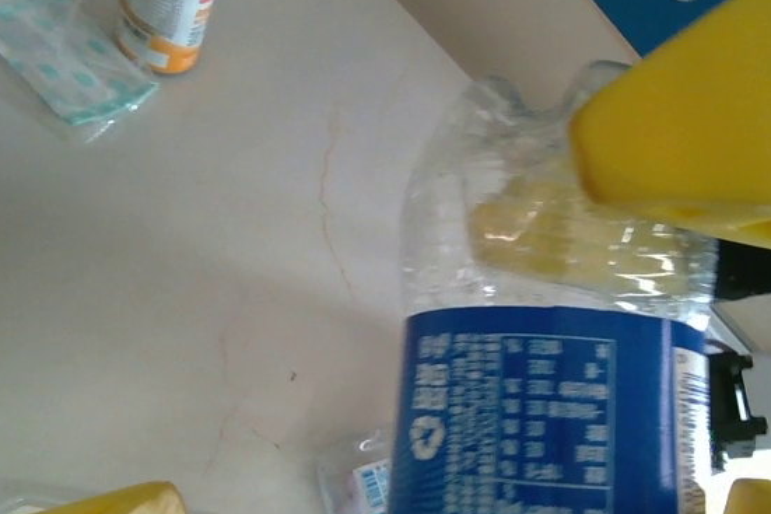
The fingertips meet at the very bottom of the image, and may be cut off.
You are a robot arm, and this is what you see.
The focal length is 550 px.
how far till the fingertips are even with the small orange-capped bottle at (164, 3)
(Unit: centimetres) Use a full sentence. The forward distance from the fingertips along the approach axis to the small orange-capped bottle at (164, 3) is 32.0 cm.
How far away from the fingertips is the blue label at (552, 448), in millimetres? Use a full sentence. The distance separating the blue label at (552, 448) from the fingertips is 24 mm.
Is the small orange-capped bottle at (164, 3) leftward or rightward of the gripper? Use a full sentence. To reach the small orange-capped bottle at (164, 3), the hand has to go left.
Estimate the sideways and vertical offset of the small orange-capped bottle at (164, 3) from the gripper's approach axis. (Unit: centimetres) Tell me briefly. It's 17.9 cm left and 9.4 cm up.
